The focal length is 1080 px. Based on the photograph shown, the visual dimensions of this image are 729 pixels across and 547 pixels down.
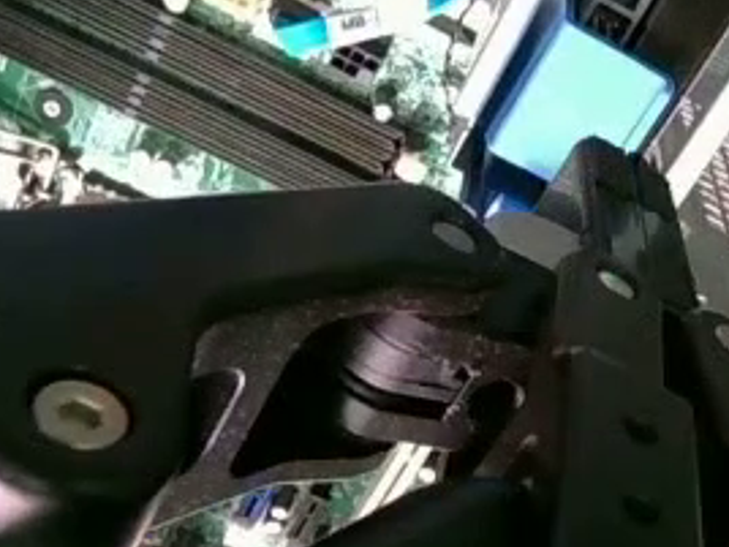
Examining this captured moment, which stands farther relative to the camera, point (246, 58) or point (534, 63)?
point (246, 58)

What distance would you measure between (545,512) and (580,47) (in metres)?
0.108

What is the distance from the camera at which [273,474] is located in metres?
0.111

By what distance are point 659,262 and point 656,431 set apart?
47 millimetres

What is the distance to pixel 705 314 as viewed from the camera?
127 mm

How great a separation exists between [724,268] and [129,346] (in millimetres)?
168

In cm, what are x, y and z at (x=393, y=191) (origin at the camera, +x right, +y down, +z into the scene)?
(0.3, -0.9, 11.7)

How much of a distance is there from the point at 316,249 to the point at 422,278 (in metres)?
0.011

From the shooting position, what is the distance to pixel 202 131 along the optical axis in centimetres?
34.2

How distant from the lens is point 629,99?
175mm

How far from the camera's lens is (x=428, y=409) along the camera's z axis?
11.4 cm

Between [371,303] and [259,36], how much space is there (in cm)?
23.5

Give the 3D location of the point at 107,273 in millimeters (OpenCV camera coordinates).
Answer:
(-20, 0, 88)

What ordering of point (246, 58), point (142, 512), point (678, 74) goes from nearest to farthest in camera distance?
point (142, 512) → point (678, 74) → point (246, 58)

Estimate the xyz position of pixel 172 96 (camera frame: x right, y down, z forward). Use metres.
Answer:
(-0.056, -0.053, 0.339)

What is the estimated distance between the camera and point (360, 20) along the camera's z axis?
0.271 meters

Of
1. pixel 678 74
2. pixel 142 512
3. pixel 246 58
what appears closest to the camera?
pixel 142 512

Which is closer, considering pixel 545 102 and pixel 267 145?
pixel 545 102

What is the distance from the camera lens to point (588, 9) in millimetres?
173

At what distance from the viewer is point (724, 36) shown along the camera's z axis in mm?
171

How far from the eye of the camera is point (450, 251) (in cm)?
11.2
